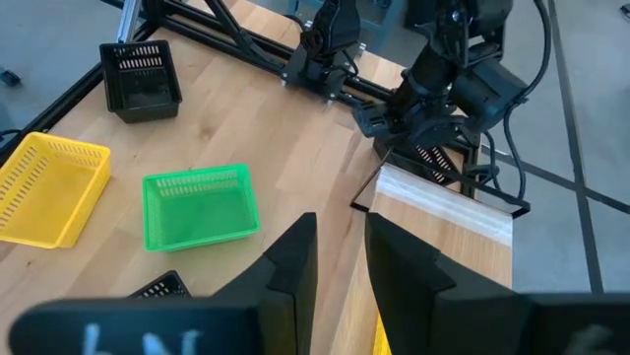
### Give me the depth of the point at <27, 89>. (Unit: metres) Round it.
1.44

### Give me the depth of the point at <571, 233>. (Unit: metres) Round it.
1.67

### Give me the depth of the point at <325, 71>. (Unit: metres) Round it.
0.66

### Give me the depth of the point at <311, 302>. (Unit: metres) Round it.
0.08

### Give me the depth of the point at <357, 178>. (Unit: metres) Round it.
0.60

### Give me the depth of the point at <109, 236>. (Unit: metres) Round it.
0.47

